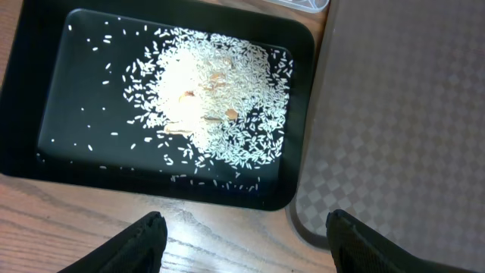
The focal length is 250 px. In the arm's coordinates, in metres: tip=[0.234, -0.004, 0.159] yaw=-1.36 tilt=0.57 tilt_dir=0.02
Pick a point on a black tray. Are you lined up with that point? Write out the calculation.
Black tray: at (29, 162)
Spot straight below the gripper: (223, 185)
Error right in the picture: about -0.190 m
Error up in the picture: about 0.021 m
Picture right, in the arm's axes = (cos(yaw), sin(yaw)) = (cos(-1.36), sin(-1.36)) = (0.209, -0.978)
Picture up, in the arm's axes = (-sin(yaw), cos(yaw)) = (0.978, 0.209)
Move = error right * picture right + error up * picture up = -0.190 * (0.209, -0.978) + 0.021 * (0.978, 0.209) = (-0.019, 0.190) m
New position = tip + move = (0.234, -0.004) + (-0.019, 0.190) = (0.215, 0.186) m
Distance to move = sqrt((-0.019)^2 + 0.190^2) = 0.191 m
Lined up (within 0.02 m)? 0.191 >= 0.02, so no
